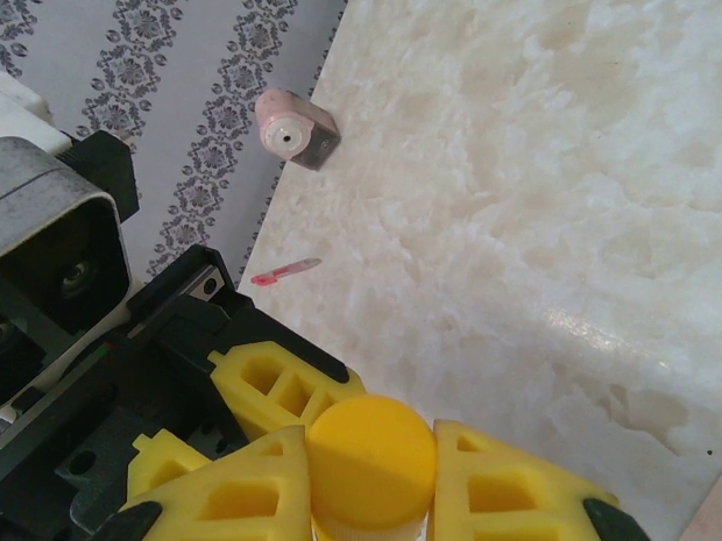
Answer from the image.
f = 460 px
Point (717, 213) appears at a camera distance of 24.5 cm.
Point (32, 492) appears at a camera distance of 10.8 cm.
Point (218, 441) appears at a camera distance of 16.5 cm.
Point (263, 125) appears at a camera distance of 50.2 cm.
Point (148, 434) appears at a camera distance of 11.5 cm.
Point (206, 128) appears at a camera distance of 63.9 cm.
